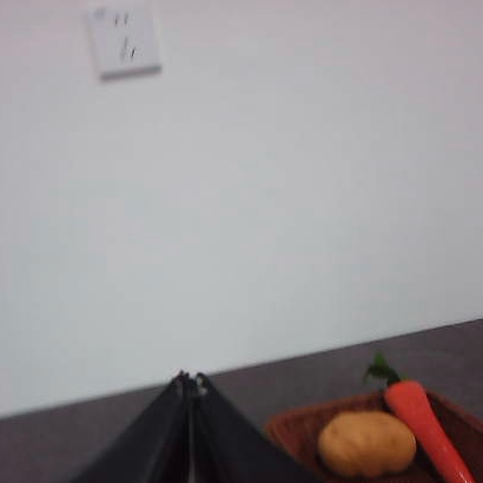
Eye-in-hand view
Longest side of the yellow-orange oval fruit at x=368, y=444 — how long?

About 92 mm

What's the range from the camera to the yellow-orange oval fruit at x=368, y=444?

About 516 mm

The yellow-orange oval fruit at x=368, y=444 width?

About 63 mm

